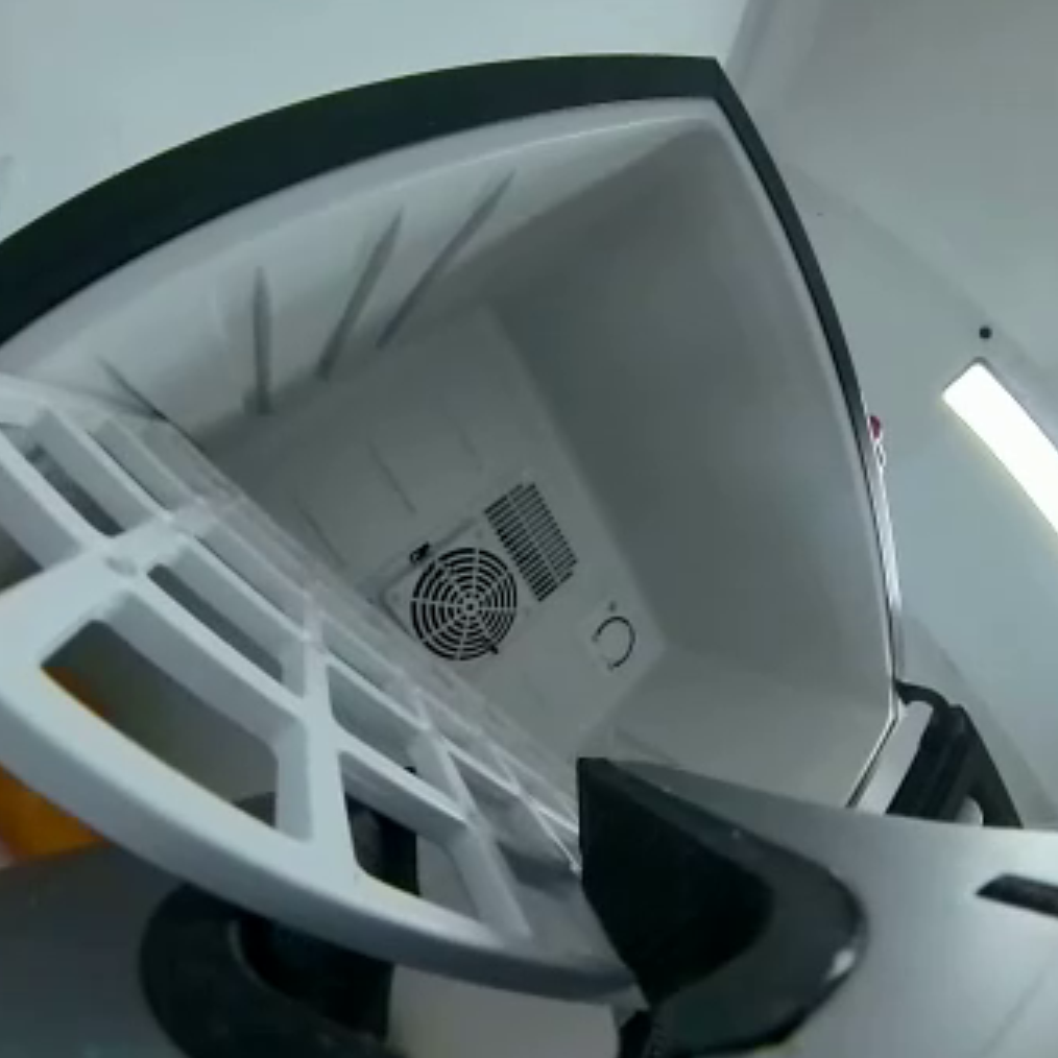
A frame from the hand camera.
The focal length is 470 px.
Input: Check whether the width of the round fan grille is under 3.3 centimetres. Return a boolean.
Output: False
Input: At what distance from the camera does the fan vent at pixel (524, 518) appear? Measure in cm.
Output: 35 centimetres.
